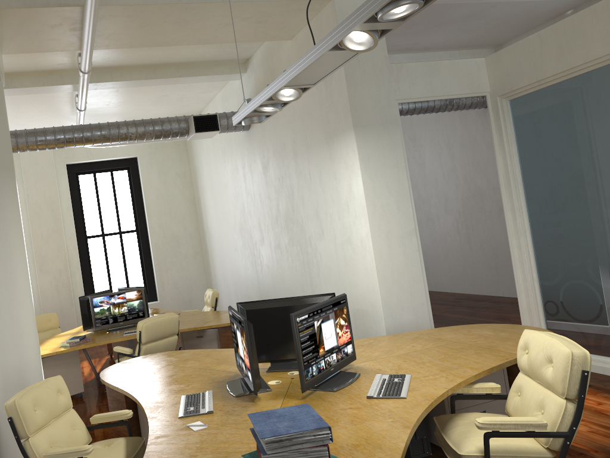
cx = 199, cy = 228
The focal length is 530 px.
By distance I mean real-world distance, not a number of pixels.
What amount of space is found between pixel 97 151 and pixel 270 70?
5520 millimetres

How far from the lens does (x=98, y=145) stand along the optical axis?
10.6 m

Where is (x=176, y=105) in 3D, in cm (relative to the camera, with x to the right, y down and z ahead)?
(-44, -232, 993)

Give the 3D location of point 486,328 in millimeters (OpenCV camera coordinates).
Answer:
(2469, 853, 4545)

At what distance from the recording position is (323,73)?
12.3 feet

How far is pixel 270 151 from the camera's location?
7.64 metres

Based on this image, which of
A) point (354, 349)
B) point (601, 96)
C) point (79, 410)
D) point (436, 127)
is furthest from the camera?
point (436, 127)

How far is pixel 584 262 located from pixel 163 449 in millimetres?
4712

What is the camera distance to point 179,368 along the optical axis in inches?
186

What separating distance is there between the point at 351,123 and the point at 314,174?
1055 mm

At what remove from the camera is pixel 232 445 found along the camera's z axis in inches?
111

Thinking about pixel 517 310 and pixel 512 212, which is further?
pixel 517 310

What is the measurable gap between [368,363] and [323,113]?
3.11 metres

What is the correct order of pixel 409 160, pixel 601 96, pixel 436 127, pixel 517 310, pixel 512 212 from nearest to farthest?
1. pixel 601 96
2. pixel 512 212
3. pixel 517 310
4. pixel 436 127
5. pixel 409 160

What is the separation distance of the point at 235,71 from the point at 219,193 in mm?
2805

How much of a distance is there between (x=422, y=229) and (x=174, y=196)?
561cm

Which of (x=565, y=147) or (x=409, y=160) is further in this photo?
(x=409, y=160)

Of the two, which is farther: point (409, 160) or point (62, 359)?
point (409, 160)

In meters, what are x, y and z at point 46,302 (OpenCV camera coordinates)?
(-3.19, 1.52, 11.01)

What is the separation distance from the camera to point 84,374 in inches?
335

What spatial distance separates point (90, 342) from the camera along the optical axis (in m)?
6.93

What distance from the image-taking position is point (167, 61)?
7497 mm

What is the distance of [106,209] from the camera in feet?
64.0
